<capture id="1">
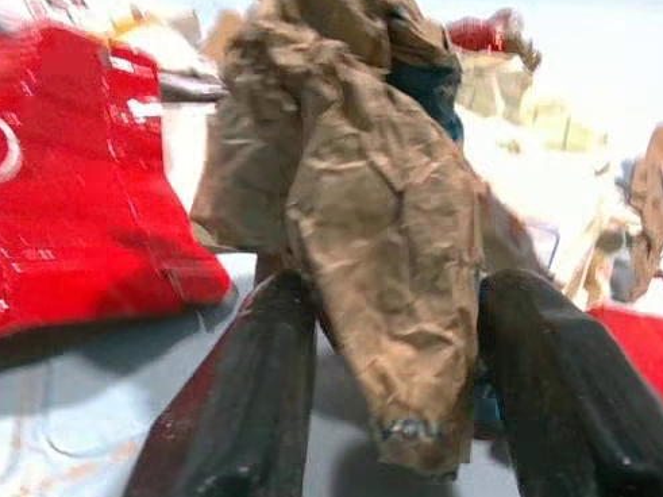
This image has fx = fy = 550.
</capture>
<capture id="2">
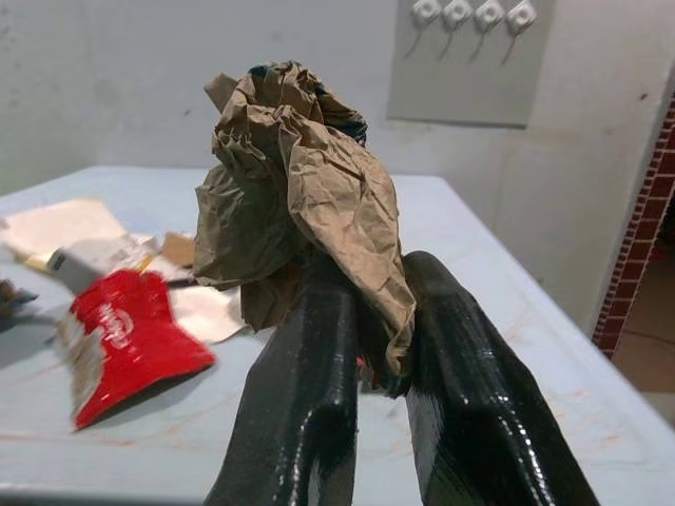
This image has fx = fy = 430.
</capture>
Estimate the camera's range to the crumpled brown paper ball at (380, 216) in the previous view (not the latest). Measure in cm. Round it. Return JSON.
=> {"value_cm": 9}
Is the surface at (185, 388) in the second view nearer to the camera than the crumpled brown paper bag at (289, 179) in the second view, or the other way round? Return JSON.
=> {"value": "crumpled brown paper bag at (289, 179) in the second view"}
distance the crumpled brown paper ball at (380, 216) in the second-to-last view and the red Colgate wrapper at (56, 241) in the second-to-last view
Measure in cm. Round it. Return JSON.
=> {"value_cm": 8}
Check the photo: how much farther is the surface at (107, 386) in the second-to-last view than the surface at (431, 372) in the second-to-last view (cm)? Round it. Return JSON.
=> {"value_cm": 3}
